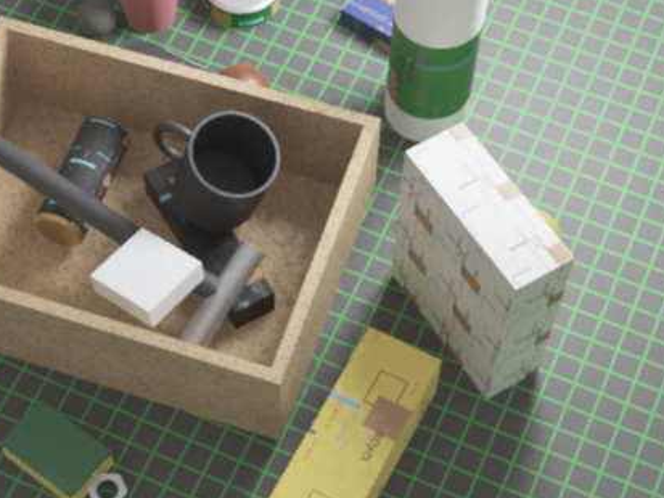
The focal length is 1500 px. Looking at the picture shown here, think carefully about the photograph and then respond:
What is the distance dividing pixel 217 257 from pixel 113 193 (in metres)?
0.15

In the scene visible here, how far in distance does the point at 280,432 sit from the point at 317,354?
99mm

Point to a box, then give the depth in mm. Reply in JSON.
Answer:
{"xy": [478, 259], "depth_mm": 1292}

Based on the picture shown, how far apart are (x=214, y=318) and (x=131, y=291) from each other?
9.5cm

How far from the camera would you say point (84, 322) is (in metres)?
1.33

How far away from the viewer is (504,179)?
1310 mm

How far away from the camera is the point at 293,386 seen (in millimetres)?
1385

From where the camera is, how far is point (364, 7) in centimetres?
164.3

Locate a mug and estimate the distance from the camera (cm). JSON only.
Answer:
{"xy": [224, 164], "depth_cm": 149.5}

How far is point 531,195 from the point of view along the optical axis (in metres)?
1.55

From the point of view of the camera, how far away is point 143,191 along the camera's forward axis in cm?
154.1

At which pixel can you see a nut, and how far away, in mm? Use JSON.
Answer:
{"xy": [102, 484], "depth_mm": 1364}

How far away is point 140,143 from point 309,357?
311 mm

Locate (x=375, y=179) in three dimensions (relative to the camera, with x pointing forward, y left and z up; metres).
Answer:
(1.560, -0.045, 0.072)

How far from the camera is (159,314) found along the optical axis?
135.8 cm

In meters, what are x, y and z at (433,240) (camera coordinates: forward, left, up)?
(1.362, -0.091, 0.008)

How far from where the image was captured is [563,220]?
1.54 metres
